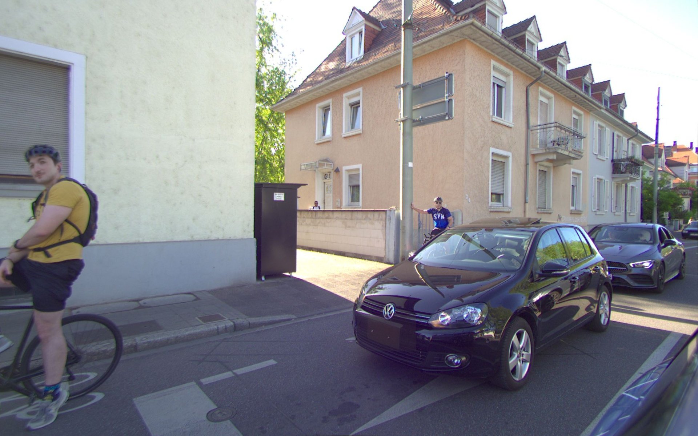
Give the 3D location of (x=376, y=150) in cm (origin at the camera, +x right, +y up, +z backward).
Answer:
(137, 256, -1524)

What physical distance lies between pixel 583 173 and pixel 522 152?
294 inches

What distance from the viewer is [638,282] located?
7.25 metres

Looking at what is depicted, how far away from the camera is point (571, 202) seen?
724 inches

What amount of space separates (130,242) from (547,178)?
1722 centimetres

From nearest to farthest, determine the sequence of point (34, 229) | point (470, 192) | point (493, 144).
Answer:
point (34, 229) → point (470, 192) → point (493, 144)

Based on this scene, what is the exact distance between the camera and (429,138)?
13.2m

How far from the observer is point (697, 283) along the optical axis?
823 centimetres

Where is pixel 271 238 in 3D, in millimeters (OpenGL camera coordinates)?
(-1529, -500, -7506)

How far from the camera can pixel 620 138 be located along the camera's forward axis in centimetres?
2487

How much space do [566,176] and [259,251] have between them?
661 inches

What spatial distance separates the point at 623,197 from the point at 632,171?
9.54ft

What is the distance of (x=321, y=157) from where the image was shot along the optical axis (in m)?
18.3

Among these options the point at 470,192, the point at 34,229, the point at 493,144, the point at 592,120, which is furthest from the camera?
the point at 592,120

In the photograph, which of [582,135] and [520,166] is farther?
[582,135]

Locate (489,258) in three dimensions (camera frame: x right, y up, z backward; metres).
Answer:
(2.09, -0.61, -5.18)

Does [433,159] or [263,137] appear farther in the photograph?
[263,137]

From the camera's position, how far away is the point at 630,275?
24.0 ft

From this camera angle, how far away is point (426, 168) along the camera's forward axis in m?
13.3

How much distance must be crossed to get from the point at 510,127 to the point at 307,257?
9419mm

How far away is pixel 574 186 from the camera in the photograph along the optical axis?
61.8 ft

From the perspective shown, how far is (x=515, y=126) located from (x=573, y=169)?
261 inches

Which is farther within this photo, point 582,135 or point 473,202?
point 582,135
